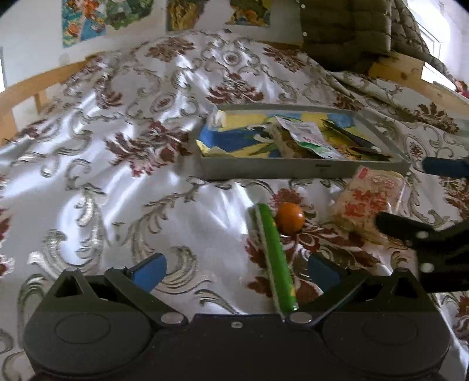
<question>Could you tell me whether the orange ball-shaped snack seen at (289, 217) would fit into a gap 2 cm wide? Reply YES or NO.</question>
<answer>NO.</answer>
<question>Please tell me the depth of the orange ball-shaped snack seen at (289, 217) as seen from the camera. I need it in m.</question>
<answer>0.232 m.</answer>
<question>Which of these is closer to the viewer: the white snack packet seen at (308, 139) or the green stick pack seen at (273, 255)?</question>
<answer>The green stick pack is in front.</answer>
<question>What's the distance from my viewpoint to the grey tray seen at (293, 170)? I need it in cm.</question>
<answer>Depth: 28.4 cm.</answer>
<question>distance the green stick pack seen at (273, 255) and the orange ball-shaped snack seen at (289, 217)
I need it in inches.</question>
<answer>I get 2.2 in.</answer>
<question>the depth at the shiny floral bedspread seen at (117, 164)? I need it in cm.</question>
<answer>Estimated at 24.9 cm.</answer>
